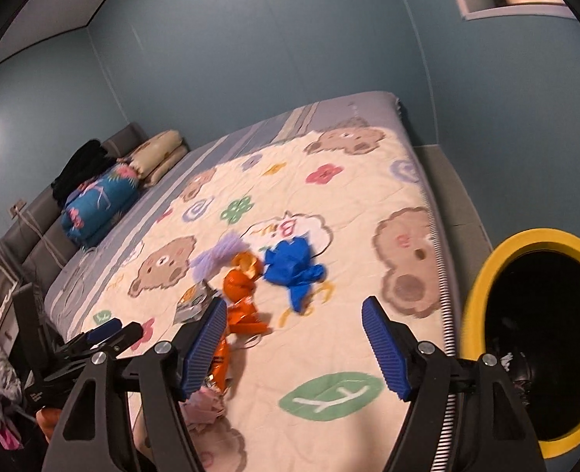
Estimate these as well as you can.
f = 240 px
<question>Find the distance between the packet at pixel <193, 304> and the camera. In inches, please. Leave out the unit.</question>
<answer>13.3</answer>
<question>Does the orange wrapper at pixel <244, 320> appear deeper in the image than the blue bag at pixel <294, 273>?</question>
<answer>no</answer>
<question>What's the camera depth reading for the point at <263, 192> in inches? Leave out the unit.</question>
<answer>22.7</answer>
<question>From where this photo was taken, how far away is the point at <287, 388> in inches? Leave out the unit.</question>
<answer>8.6</answer>
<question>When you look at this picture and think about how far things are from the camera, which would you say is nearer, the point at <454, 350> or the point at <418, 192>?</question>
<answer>point at <454, 350></answer>
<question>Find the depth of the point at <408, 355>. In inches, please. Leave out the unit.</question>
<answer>2.8</answer>
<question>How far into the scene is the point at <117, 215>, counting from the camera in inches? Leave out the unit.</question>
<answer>52.3</answer>
